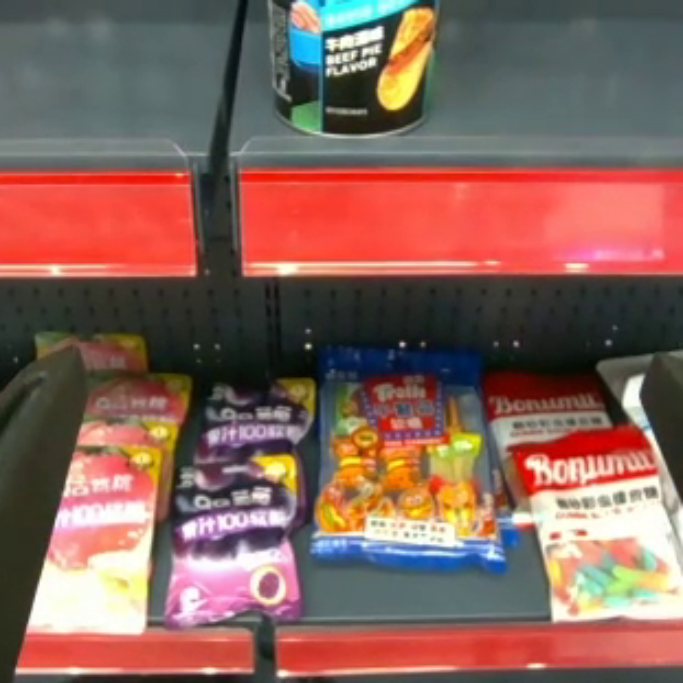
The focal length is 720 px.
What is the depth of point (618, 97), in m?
0.307
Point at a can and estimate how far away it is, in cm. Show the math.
Pixel: (352, 45)
Opposite edges: (273, 68), (431, 68)
Apparent size = 431 − 273 = 158 px
Physical size ≈ 6.1 cm
Distance from the camera = focal length × physical size / apparent size = 720 × 6.1 / 158 = 27.8 cm
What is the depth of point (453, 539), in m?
0.601
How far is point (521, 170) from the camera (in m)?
0.270
